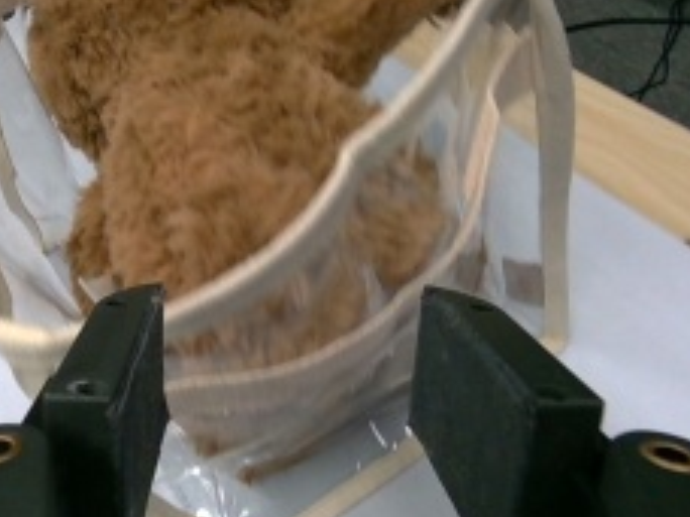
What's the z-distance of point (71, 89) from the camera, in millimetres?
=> I'd estimate 267 millimetres.
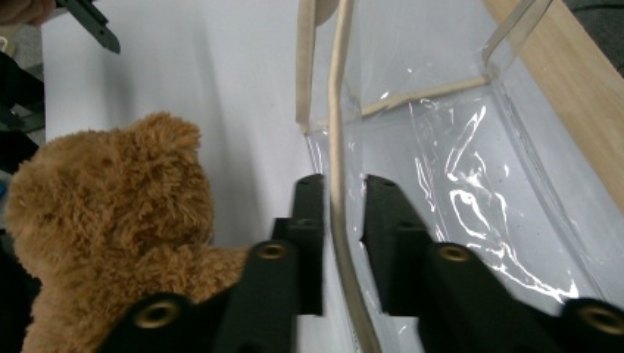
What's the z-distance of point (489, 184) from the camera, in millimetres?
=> I'd estimate 278 millimetres.
